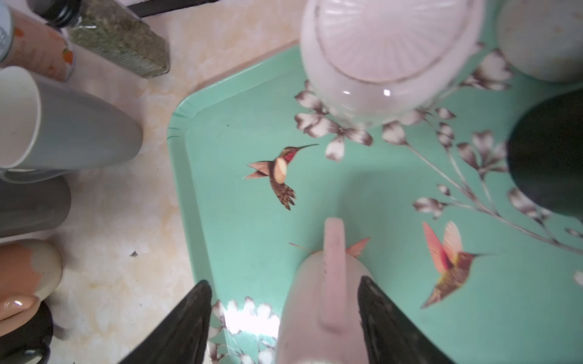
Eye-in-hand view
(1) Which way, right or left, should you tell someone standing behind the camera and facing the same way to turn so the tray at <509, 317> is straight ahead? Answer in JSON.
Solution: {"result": "right"}
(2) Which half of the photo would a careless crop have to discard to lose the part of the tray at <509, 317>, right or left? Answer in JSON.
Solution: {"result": "right"}
